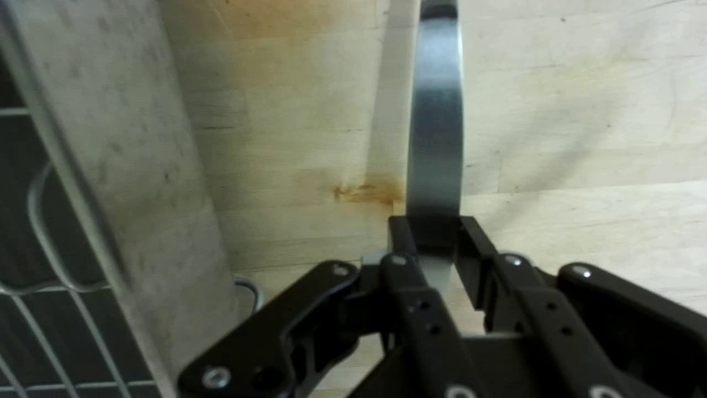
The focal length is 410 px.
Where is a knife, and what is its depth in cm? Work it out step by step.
Pixel: (434, 121)
Endpoints: (409, 143), (463, 145)
Size in the image = √((463 - 409)² + (145 - 143)²) = 54 px
Real size ≈ 2.0 cm
Depth = focal length · real size / size in the image = 410 · 2.0 / 54 = 15.2 cm
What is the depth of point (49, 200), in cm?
18.1
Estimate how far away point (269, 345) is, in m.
0.090
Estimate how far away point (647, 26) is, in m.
0.194
